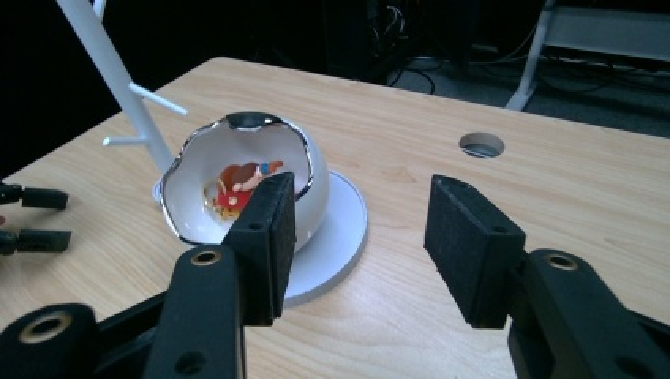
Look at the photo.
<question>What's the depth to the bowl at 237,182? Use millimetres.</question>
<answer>314 mm.</answer>
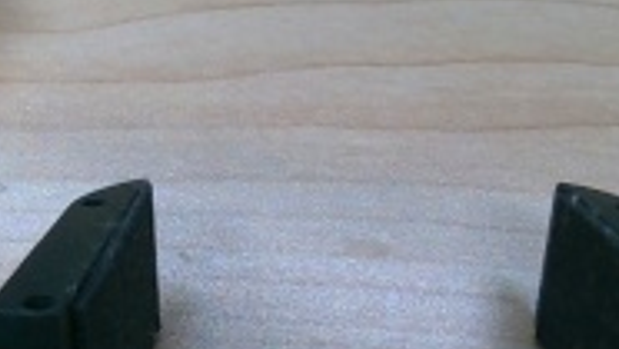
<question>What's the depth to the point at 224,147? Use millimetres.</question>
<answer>124 mm.</answer>
